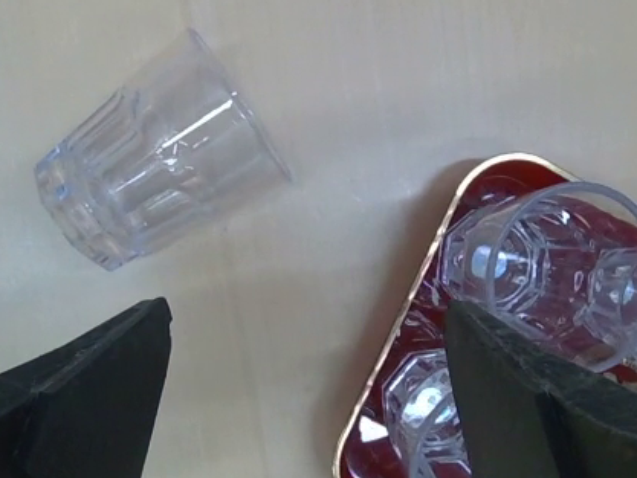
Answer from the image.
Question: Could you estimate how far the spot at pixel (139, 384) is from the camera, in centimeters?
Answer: 12.8 centimeters

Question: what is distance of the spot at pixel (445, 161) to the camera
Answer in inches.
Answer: 10.2 inches

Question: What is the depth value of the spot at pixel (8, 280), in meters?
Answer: 0.233 meters

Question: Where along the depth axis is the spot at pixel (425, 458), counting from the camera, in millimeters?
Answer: 251 millimeters

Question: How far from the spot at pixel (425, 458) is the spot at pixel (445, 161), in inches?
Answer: 5.0 inches

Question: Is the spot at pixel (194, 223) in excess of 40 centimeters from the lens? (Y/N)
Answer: N

